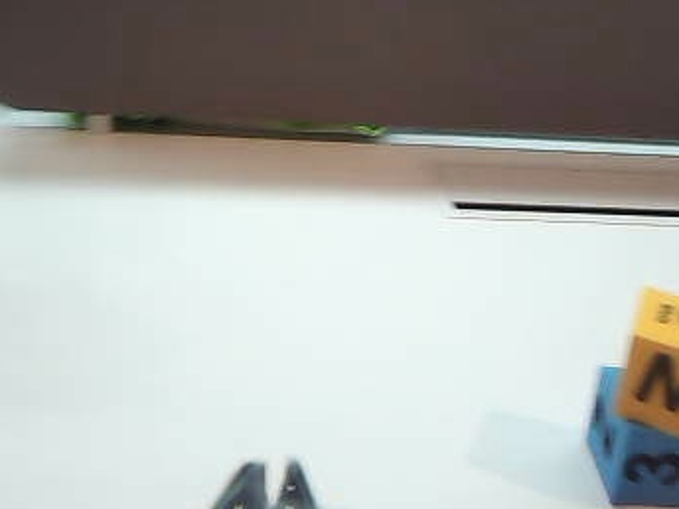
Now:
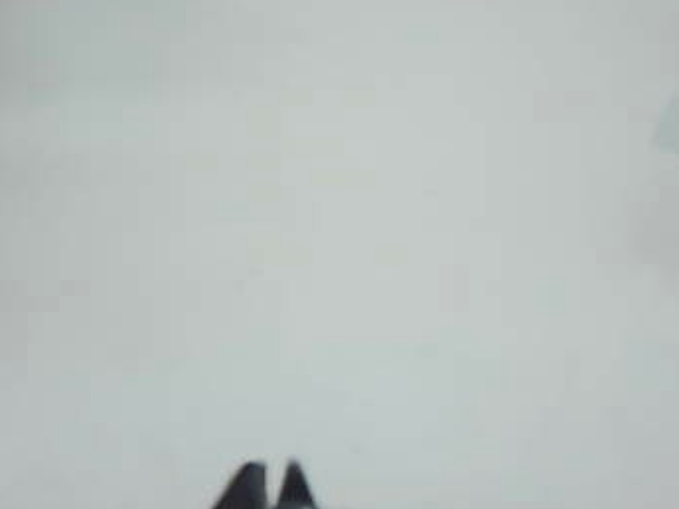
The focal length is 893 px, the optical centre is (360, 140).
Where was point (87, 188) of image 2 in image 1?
out of view
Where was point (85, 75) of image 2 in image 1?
out of view
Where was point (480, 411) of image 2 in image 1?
out of view
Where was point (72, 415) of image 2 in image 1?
out of view
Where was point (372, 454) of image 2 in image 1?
out of view
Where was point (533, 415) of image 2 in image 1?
out of view
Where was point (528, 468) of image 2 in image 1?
out of view
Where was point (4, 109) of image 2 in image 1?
out of view
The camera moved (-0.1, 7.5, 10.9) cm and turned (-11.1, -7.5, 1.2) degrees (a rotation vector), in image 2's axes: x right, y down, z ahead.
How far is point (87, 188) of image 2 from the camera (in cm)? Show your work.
Match in image 1: out of view, so can't triangulate
Estimated depth ≈ 35.9 cm
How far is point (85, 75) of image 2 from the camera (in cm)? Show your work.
Match in image 1: out of view, so can't triangulate
Estimated depth ≈ 43.0 cm
